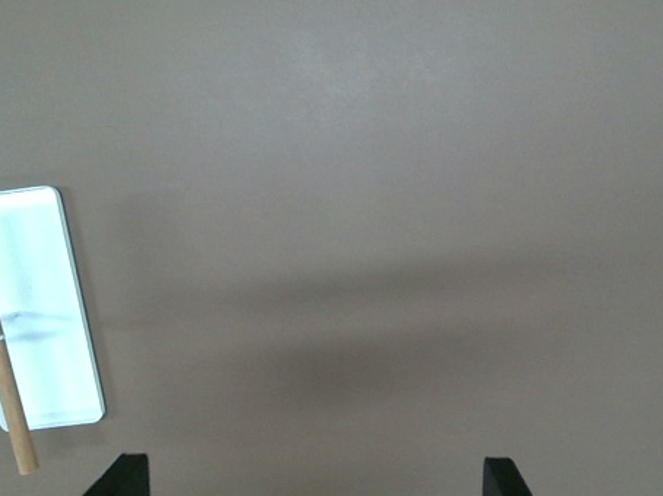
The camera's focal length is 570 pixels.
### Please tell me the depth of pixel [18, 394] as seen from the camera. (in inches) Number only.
18.5

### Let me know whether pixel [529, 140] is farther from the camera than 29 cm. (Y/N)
Y.

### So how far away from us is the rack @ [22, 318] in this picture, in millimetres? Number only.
571

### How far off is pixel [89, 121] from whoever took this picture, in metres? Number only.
0.540

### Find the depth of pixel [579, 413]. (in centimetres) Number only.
56.1

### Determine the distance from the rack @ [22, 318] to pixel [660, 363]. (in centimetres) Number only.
63.8

